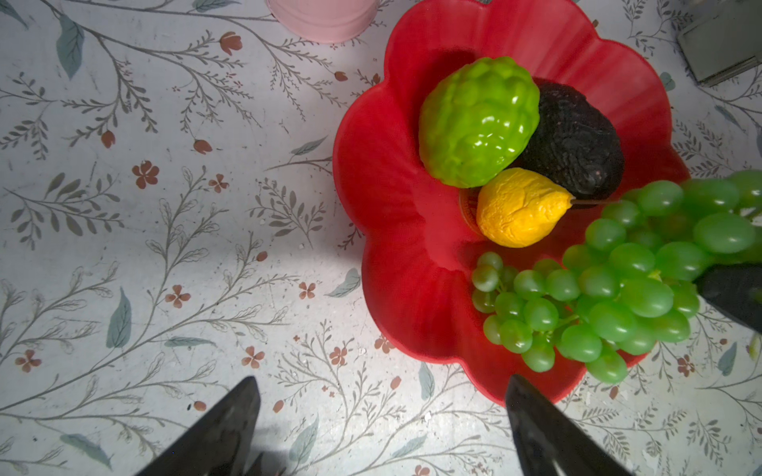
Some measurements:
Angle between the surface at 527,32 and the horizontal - 52°
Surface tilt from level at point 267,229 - 0°
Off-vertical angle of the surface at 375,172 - 45°
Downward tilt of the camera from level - 80°
